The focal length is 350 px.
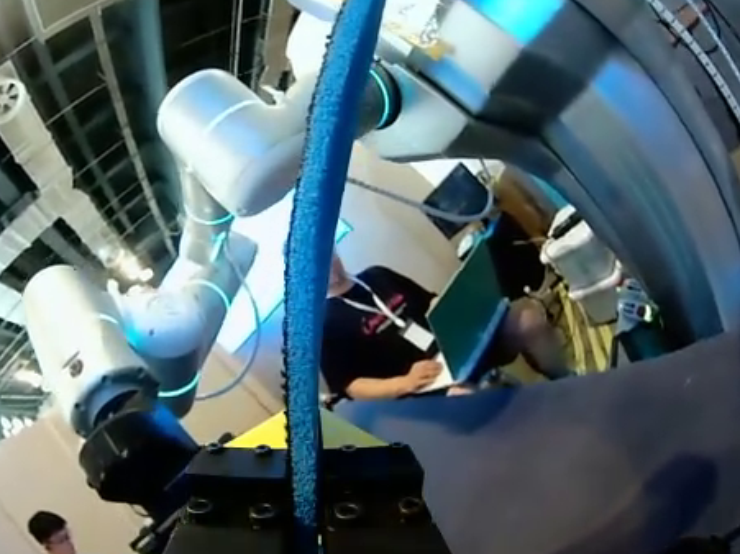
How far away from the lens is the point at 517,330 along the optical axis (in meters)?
1.02

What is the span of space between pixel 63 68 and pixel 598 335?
5.47 meters

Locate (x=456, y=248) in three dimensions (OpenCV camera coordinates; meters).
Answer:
(0.704, -0.227, 2.732)

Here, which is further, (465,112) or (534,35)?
(465,112)

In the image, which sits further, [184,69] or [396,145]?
[184,69]

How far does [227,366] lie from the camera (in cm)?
211.8

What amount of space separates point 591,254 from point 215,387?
7.446 feet

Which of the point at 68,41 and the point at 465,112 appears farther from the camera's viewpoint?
the point at 68,41

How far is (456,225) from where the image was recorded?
8.582 ft

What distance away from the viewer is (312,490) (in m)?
0.07

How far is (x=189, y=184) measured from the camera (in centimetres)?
38.6

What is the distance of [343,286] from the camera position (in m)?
1.41

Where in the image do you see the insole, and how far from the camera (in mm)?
(319, 240), 65 mm

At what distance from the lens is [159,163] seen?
15.232ft

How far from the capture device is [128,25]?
8.274 ft

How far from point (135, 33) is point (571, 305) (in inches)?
198.86

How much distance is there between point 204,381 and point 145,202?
4.61 m

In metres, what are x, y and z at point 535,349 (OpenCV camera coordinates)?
(0.556, 0.234, 1.040)
